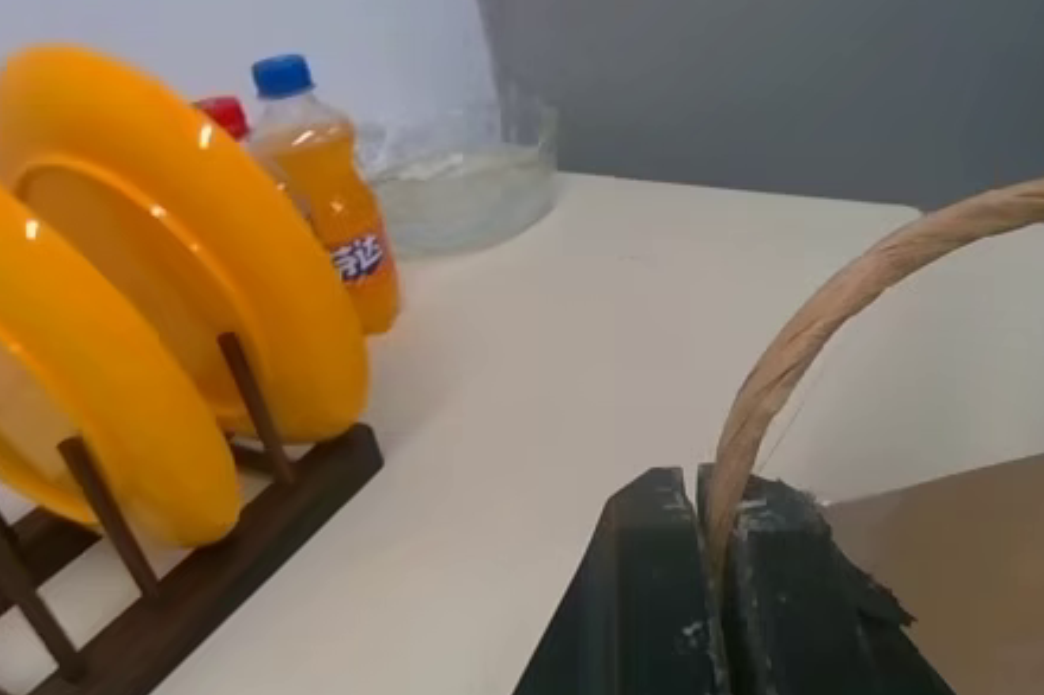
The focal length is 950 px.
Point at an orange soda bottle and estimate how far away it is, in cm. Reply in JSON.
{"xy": [319, 171], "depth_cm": 49.1}
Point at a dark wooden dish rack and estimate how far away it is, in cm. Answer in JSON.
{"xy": [119, 625], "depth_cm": 35.3}
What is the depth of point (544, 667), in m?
0.070
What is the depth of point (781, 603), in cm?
7.0
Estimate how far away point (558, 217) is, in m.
0.666
